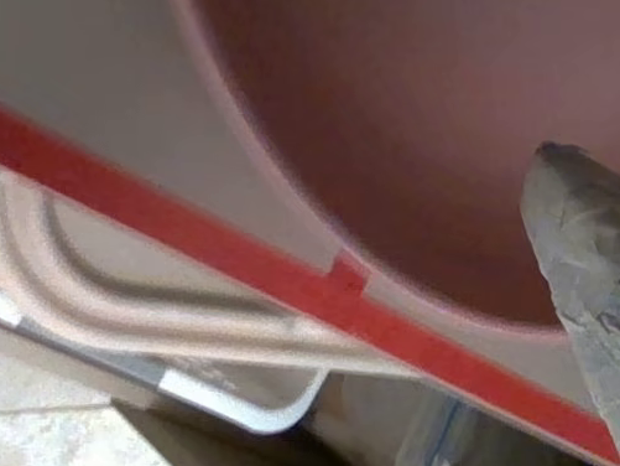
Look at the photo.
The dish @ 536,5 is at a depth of 7.4 inches.
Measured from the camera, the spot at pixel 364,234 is 5.5 inches away.
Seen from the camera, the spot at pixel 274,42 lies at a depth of 5.8 inches.
